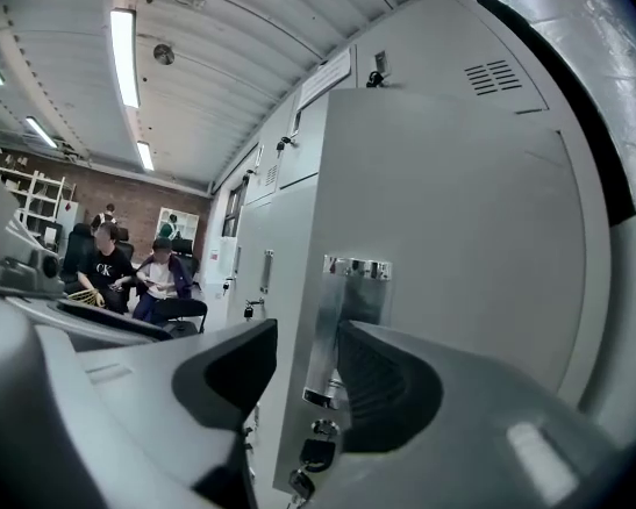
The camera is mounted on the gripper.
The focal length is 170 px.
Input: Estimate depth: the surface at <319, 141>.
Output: About 35.7 centimeters.
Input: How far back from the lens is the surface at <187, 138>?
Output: Looks like 209.9 centimeters.
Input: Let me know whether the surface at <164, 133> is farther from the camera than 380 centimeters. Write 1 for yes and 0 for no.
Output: 0
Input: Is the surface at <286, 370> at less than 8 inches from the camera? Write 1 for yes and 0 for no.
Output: 0
